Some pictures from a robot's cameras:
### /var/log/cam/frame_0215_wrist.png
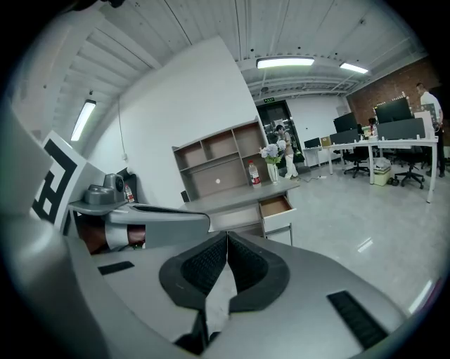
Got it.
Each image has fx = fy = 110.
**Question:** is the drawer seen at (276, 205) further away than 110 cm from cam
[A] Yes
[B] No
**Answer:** [B]

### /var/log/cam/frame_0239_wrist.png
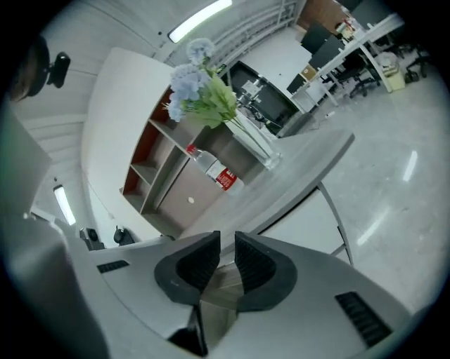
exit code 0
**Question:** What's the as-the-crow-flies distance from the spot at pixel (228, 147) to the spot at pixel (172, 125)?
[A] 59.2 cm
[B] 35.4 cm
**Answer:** [B]

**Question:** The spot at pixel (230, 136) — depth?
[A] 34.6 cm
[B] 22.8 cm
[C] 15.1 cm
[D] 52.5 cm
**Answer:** [D]

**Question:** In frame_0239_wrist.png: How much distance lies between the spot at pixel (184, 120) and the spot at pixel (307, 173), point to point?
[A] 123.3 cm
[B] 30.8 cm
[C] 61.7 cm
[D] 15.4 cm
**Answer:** [C]

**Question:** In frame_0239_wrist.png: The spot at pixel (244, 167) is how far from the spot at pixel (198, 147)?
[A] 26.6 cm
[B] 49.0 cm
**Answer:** [A]

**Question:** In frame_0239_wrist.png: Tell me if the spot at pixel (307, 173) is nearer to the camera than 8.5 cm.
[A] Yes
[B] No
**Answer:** [B]

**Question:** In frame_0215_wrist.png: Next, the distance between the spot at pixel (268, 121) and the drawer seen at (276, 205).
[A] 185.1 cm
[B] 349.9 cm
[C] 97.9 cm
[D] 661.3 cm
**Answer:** [B]

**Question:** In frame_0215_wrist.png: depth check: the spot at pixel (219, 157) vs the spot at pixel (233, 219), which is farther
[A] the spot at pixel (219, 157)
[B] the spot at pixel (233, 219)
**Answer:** [B]

